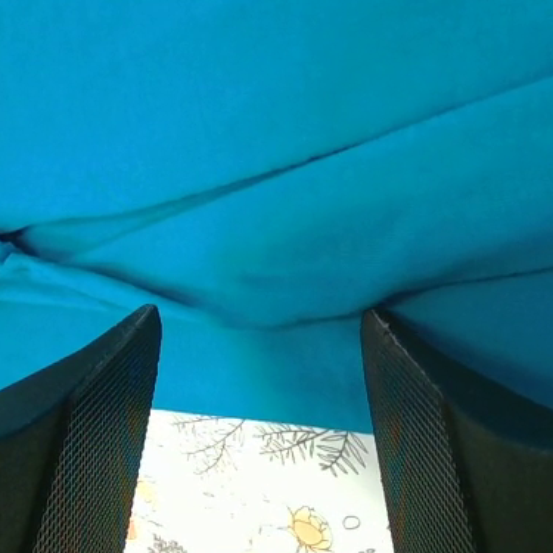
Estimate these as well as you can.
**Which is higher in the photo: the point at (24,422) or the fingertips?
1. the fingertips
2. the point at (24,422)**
1. the fingertips

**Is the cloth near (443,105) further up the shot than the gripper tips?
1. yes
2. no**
1. yes

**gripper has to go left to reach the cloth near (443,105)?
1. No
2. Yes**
1. No

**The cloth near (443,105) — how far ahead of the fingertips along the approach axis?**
19 mm

